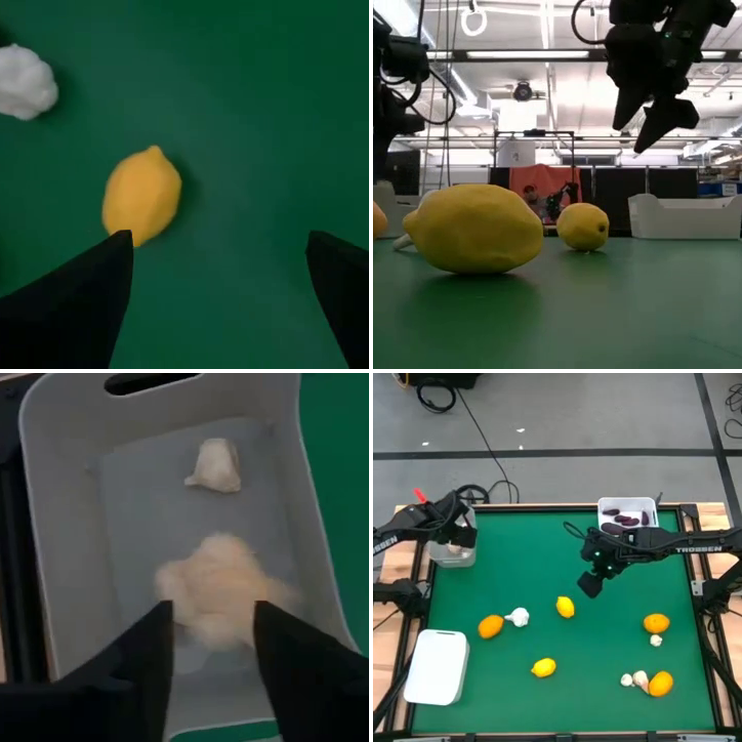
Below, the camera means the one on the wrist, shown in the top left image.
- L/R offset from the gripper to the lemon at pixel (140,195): left: 4.3 cm
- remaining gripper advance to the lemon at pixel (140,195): 9.9 cm
